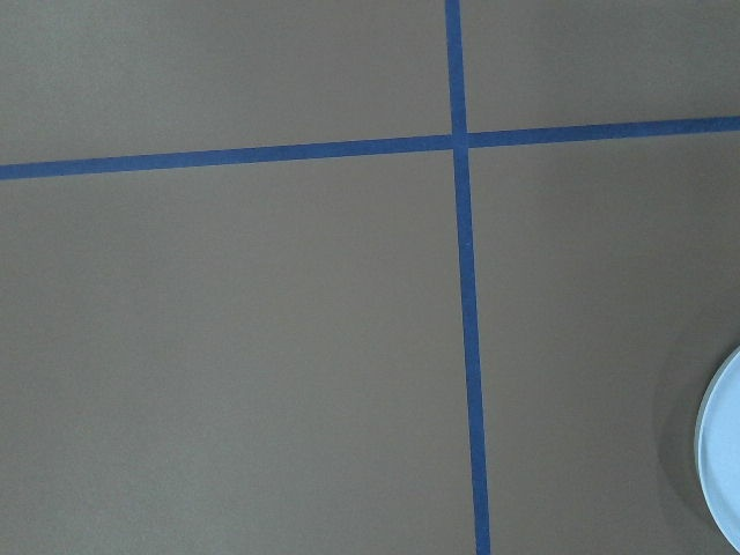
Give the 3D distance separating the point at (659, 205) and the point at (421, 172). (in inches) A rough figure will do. about 6 in
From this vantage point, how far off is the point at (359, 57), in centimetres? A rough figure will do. about 36 cm
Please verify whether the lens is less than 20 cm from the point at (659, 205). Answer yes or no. no
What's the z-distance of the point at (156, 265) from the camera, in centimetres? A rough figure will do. about 36 cm
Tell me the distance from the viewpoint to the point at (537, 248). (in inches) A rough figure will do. about 14 in
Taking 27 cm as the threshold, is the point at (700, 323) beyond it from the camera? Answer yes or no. yes
